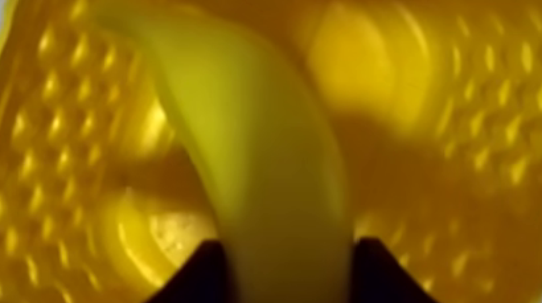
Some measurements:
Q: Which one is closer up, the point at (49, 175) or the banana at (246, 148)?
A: the banana
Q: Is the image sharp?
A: No, it's quite blurry.
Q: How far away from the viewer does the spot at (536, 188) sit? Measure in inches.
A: around 6.4 in
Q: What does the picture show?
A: A curved, yellow-green object that looks like a banana is between two dark gripper fingers, over a shiny yellow surface with a bumpy texture.
